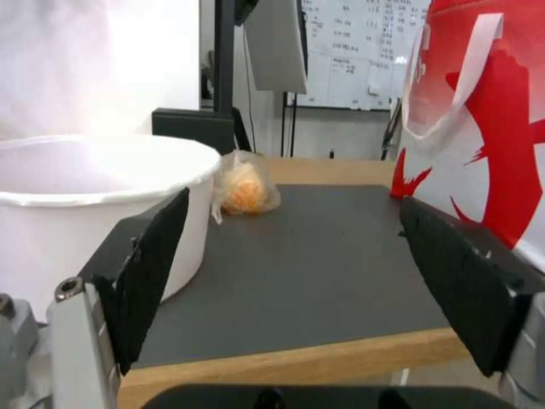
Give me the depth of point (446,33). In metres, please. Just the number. 0.392
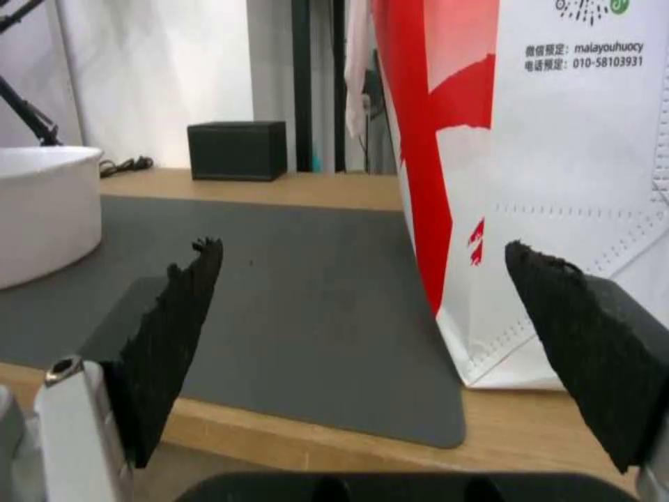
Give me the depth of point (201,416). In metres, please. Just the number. 0.231
